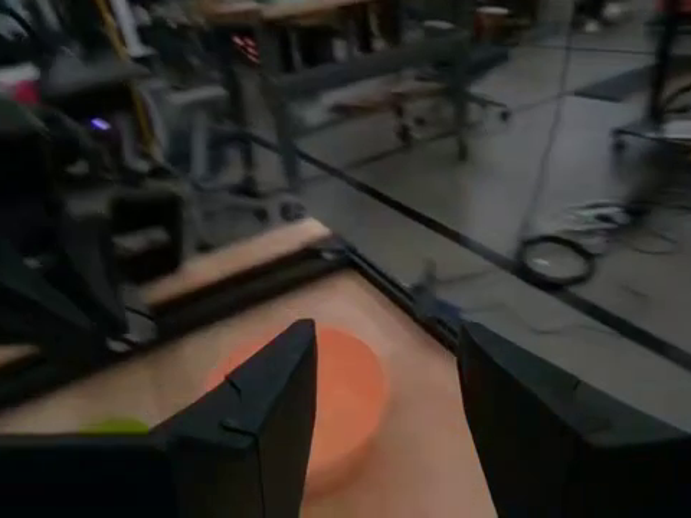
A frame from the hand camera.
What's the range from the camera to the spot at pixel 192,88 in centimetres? The spot at pixel 192,88 sits about 233 cm away.
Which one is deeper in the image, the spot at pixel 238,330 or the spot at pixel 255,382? The spot at pixel 238,330 sits farther back.
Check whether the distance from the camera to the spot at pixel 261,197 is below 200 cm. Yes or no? No
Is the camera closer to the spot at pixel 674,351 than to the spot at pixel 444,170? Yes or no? Yes
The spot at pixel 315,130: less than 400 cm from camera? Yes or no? Yes
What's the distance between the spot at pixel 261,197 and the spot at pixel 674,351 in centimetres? Approximately 192 cm.
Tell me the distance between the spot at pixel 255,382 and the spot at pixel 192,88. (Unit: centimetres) Estimated: 253 cm.
